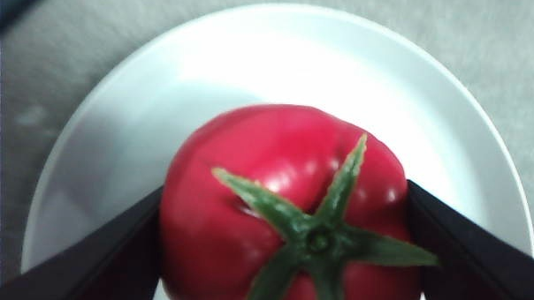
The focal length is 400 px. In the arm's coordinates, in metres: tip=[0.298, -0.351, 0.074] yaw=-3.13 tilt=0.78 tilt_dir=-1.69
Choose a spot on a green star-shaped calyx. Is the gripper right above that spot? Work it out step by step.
Green star-shaped calyx: pixel (319, 233)
Spot straight below the gripper: (292, 193)
Gap right in the picture: about 0.003 m
Gap up in the picture: about -0.014 m
Picture right, in the arm's axes = (cos(yaw), sin(yaw)) = (cos(-3.13), sin(-3.13)) = (-1.000, -0.012)
Picture up, in the arm's axes = (-sin(yaw), cos(yaw)) = (0.012, -1.000)
Move = gap right * picture right + gap up * picture up = 0.003 * (-1.000, -0.012) + (-0.014) * (0.012, -1.000) = (-0.003, 0.014) m
Target = tip + move = (0.298, -0.351) + (-0.003, 0.014) = (0.295, -0.337) m
Length of the move = sqrt((-0.003)^2 + 0.014^2) = 0.014 m
Lined up (within 0.02 m)? 0.014 < 0.02, so yes
